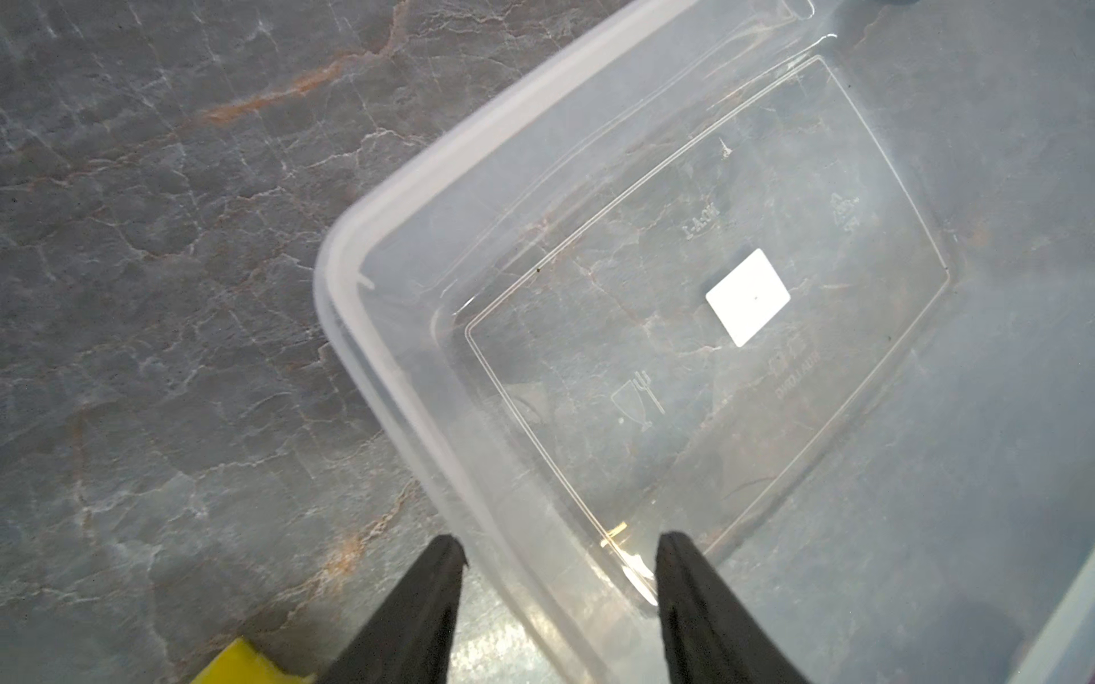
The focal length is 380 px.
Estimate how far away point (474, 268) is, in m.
0.17
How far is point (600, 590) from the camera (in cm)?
17.0
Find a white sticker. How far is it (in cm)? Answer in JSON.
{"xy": [750, 295], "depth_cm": 19.5}
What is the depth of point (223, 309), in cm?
14.5
